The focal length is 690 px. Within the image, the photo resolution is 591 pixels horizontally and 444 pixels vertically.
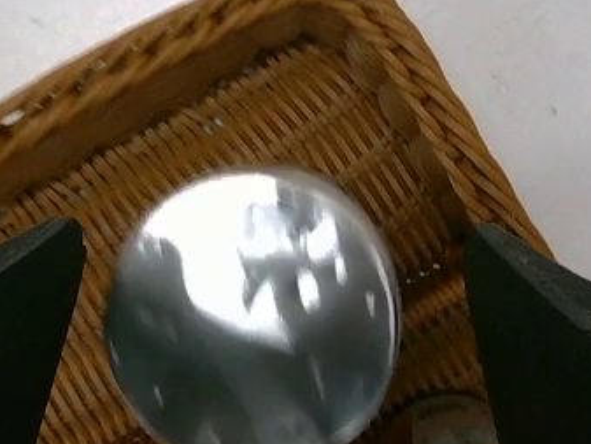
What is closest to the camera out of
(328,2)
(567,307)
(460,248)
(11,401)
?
(567,307)

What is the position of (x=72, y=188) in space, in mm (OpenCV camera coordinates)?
(-91, -14, 282)

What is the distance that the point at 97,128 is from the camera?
25.2cm

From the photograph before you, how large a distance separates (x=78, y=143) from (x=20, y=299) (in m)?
0.145

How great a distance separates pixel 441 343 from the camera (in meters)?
0.292

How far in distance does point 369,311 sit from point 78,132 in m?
0.153

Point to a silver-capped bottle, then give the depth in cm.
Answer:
(256, 320), 13.5 cm

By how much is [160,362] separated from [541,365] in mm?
71

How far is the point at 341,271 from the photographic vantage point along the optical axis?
13.3 cm

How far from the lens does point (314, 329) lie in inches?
5.29

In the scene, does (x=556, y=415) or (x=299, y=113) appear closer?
(x=556, y=415)

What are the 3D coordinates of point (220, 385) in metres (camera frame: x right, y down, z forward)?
(-0.015, 0.031, 0.136)

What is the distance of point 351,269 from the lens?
5.24 inches

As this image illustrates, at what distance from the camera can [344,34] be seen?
9.53 inches

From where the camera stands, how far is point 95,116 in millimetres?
240

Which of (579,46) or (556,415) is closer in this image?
(556,415)

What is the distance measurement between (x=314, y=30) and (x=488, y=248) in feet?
0.499

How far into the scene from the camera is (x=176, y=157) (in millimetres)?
280
